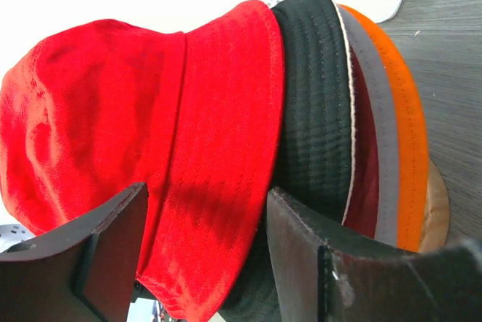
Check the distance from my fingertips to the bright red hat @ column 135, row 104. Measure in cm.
5 centimeters
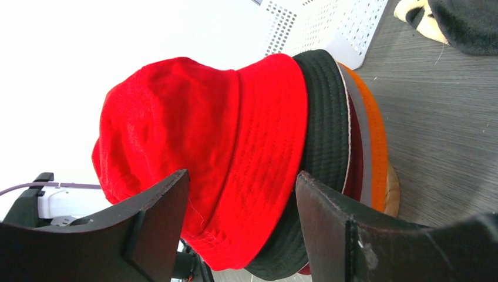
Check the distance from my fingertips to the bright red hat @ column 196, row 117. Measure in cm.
7 centimeters
